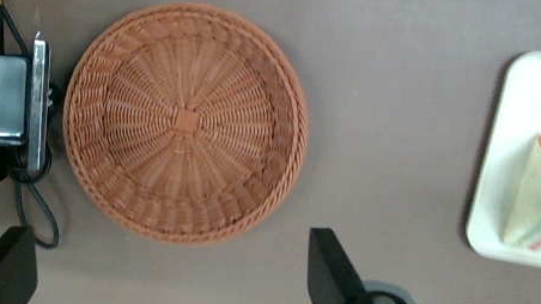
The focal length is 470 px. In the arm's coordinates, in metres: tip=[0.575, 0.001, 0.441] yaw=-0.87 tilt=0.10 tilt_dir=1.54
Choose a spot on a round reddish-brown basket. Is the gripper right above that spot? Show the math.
Round reddish-brown basket: at (187, 115)
Going straight down, the gripper lands at: (223, 92)
Gap right in the image ~ -0.047 m
Gap up in the image ~ -0.029 m
Image right, in the arm's axes = (cos(yaw), sin(yaw)) = (cos(-0.87), sin(-0.87)) = (0.645, -0.764)
Image up, in the arm's axes = (-sin(yaw), cos(yaw)) = (0.764, 0.645)
Move = gap right * image right + gap up * image up = -0.047 * (0.645, -0.764) + (-0.029) * (0.764, 0.645) = (-0.052, 0.017) m
Goal = tip + move = (0.575, 0.001) + (-0.052, 0.017) = (0.523, 0.018) m
Distance to move = sqrt((-0.052)**2 + 0.017**2) = 0.055 m
Lined up (within 0.02 m)? 0.055 >= 0.02, so no
